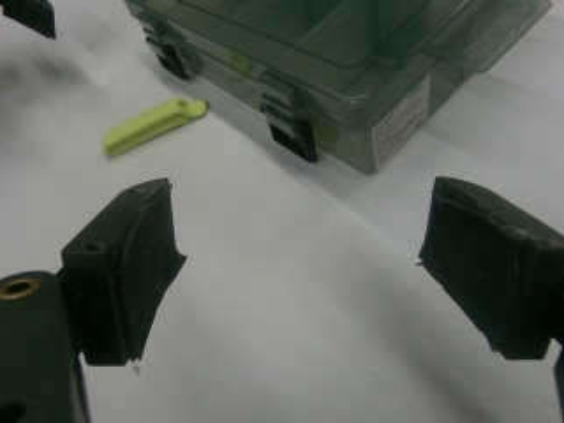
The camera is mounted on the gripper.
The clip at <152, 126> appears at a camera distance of 9 in.
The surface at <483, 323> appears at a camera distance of 3 in.
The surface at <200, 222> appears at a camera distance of 7 in.
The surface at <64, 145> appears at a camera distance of 10 in.
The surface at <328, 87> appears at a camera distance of 5 in.
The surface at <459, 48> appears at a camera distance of 6 in.
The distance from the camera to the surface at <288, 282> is 6 in.
